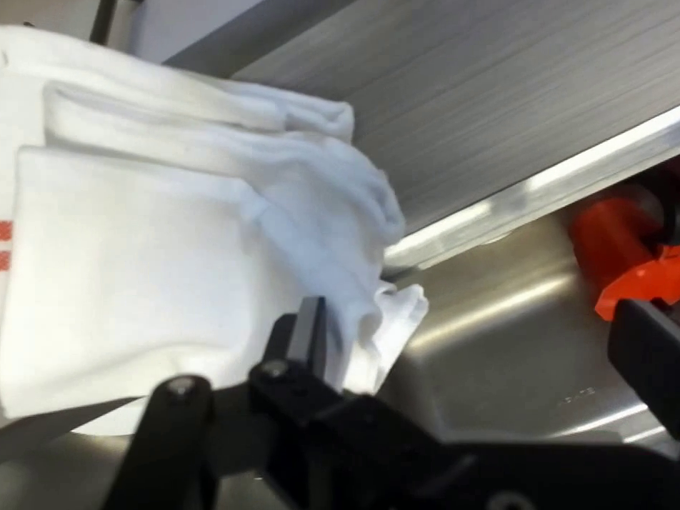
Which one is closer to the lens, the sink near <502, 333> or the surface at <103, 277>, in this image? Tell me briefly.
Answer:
Closer: the surface at <103, 277>
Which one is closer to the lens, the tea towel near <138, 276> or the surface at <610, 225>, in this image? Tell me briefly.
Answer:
Closer: the tea towel near <138, 276>
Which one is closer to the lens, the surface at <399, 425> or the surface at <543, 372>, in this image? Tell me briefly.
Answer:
Closer: the surface at <399, 425>
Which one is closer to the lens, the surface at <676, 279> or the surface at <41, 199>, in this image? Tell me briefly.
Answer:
Closer: the surface at <41, 199>
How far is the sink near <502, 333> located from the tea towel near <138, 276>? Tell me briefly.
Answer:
Just about 50.5 centimeters.
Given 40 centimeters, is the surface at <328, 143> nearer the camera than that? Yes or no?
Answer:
yes
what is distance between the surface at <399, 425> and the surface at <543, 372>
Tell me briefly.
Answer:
It's about 53.2 centimeters.
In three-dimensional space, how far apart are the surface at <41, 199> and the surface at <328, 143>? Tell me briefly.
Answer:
The distance is about 9.5 centimeters.
